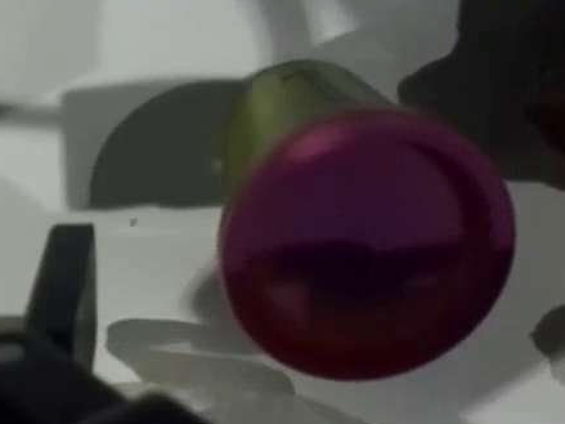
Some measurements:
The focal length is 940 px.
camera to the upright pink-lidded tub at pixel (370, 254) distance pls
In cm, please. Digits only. 17.0
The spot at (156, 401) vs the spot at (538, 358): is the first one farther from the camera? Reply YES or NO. NO
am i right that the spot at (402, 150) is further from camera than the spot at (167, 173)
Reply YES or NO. NO
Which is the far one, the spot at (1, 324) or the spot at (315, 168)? spot at (1, 324)
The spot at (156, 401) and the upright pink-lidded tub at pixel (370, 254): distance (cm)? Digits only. 7.7
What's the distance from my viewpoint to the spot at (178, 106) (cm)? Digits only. 20.6
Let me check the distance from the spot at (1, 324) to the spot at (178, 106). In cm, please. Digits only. 6.8
